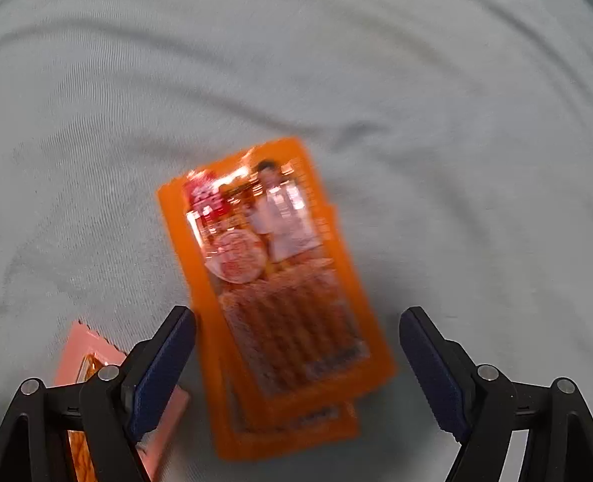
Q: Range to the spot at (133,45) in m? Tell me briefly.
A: Estimated at 0.131 m.
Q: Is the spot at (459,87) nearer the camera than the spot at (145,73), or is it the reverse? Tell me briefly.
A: The closer one is the spot at (145,73).
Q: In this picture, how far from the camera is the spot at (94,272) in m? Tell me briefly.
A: It's about 0.119 m away.
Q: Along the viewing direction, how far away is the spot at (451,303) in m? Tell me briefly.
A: Estimated at 0.138 m.
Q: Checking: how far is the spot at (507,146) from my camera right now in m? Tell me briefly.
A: 0.153 m or so.
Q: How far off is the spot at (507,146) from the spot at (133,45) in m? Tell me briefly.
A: About 0.224 m apart.
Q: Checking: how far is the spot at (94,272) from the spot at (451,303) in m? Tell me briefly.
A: I'd say 0.167 m.
